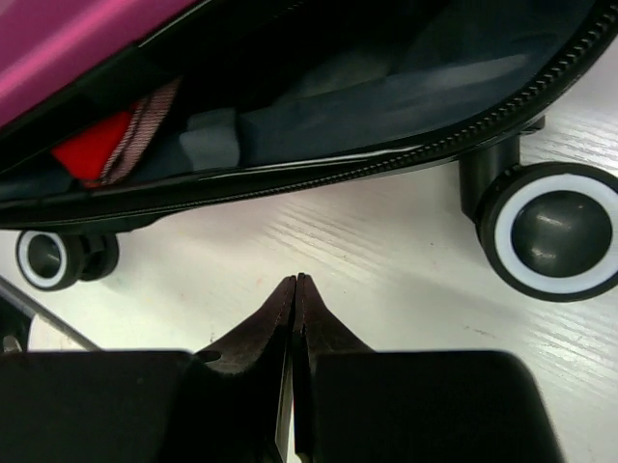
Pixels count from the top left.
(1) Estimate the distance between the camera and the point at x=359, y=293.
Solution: About 9.1 in.
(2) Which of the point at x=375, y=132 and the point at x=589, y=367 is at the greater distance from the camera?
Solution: The point at x=589, y=367.
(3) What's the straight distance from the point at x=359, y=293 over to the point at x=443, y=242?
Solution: About 2.3 in.
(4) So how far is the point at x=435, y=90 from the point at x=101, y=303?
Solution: About 12.9 in.
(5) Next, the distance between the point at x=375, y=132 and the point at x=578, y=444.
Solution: About 7.5 in.
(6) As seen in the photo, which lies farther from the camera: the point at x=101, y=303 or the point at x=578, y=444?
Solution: The point at x=101, y=303.
